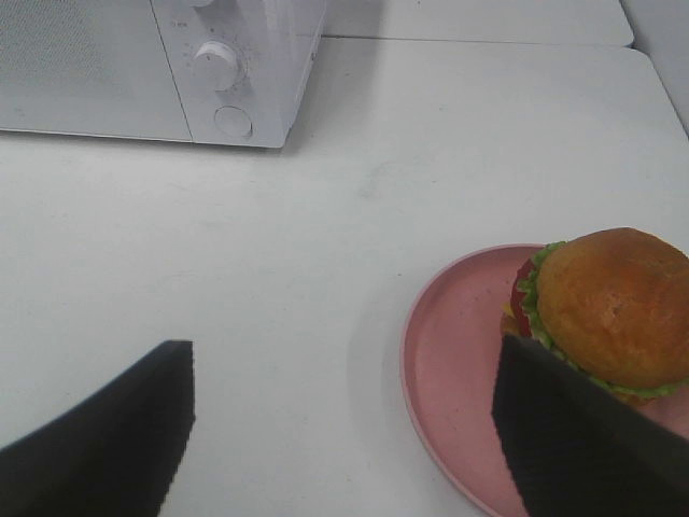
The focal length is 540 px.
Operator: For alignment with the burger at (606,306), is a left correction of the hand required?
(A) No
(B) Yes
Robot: A
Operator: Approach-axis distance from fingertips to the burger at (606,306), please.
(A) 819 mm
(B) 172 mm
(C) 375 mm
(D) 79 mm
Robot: B
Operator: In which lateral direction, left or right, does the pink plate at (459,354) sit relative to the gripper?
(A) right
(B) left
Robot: A
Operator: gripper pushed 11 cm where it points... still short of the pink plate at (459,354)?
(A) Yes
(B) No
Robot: A
